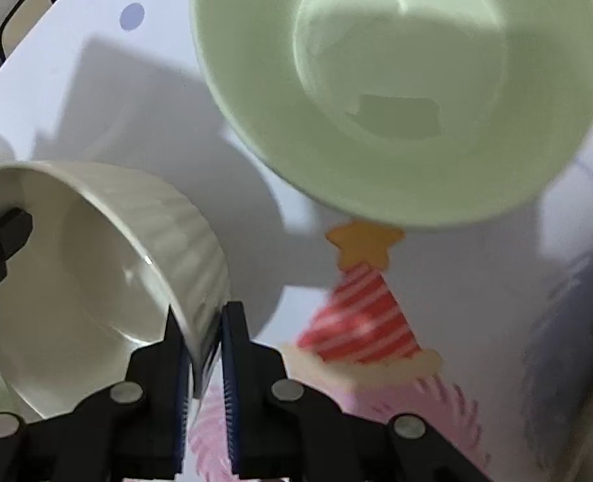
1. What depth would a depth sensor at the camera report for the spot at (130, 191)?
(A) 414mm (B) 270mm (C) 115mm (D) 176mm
C
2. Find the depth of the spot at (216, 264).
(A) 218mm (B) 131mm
B
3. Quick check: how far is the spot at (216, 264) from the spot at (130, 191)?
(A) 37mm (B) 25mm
A
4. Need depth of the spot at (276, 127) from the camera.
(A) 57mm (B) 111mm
B
